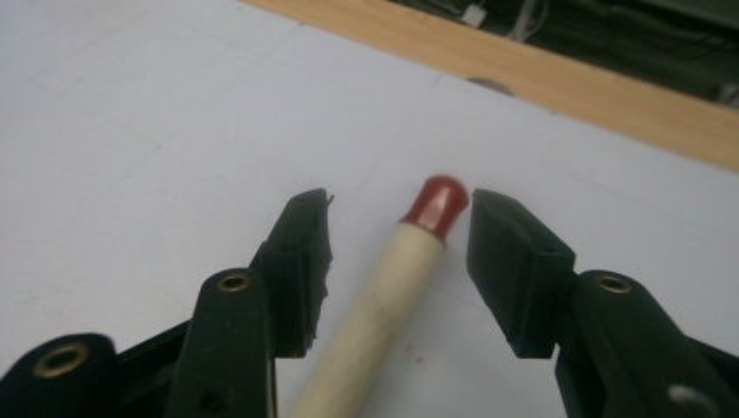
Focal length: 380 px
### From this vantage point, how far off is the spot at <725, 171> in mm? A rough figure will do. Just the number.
224

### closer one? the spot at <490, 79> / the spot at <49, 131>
spot at <49, 131>

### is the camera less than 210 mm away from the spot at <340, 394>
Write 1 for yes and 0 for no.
1

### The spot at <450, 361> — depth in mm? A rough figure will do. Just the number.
162

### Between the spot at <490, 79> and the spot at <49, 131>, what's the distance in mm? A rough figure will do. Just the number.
303

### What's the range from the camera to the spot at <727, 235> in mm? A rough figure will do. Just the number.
200

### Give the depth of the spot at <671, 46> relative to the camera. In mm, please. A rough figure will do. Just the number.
1521

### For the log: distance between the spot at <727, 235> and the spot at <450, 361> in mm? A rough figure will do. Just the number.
168

